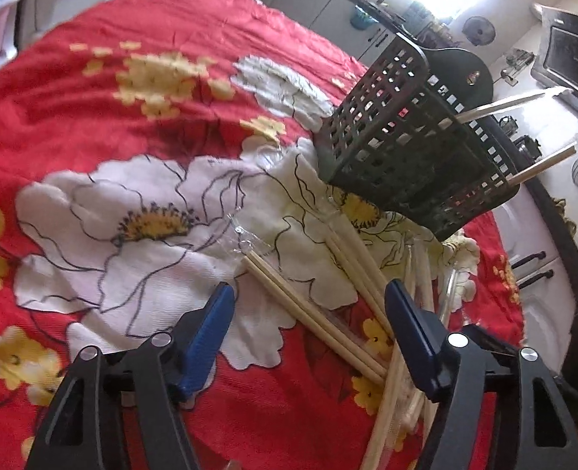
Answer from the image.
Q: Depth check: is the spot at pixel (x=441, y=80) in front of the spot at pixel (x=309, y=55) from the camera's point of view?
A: Yes.
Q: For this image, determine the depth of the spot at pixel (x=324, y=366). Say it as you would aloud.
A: One hundred twenty-four millimetres.
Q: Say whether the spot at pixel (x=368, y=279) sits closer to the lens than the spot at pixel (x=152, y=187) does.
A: No.
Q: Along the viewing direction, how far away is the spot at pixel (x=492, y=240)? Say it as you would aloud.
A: Three hundred eighty-four millimetres.
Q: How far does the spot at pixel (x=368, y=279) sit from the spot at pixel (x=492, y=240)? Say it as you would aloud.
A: Three hundred eighty-three millimetres.
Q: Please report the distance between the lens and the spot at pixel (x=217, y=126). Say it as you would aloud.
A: One hundred fifty-seven millimetres.
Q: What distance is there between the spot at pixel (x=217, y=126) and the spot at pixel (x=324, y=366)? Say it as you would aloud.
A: One hundred fifty-three millimetres.
